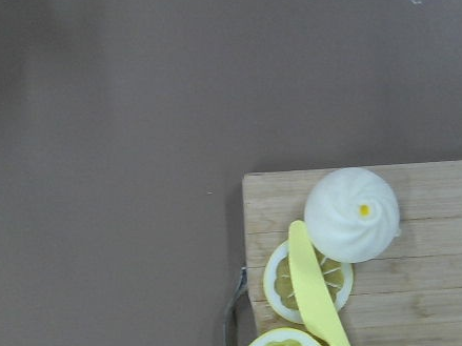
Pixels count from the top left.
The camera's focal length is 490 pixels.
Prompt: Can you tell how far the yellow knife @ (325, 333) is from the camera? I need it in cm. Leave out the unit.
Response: 31.4

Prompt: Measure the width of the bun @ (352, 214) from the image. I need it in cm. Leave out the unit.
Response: 5.7

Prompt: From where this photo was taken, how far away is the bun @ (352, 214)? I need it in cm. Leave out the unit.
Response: 28.9

